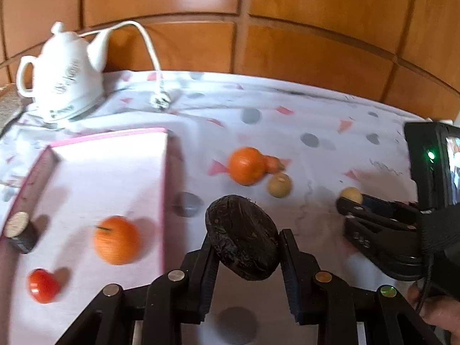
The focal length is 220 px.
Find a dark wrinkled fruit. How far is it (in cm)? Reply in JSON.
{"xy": [241, 232], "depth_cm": 9.9}
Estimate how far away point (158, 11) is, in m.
0.327
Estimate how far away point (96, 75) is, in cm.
30.5
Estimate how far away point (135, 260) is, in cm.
15.3
